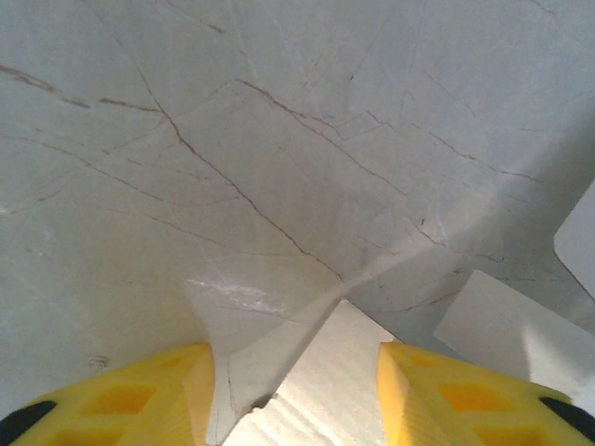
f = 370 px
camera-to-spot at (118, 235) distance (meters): 0.074
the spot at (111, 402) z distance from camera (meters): 0.070
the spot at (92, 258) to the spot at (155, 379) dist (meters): 0.027
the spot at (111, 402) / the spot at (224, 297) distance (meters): 0.031
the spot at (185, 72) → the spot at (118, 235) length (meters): 0.035
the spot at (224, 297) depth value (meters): 0.088
